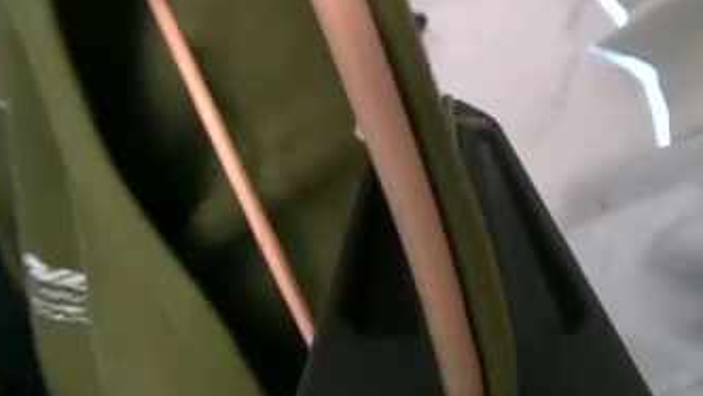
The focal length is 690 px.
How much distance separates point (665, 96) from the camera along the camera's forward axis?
4.570ft

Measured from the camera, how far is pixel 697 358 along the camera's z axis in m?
0.492

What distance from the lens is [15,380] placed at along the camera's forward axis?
0.763m

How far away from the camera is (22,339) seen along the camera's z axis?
75.1cm

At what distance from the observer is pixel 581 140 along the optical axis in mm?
1357

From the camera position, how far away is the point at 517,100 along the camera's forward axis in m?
1.335
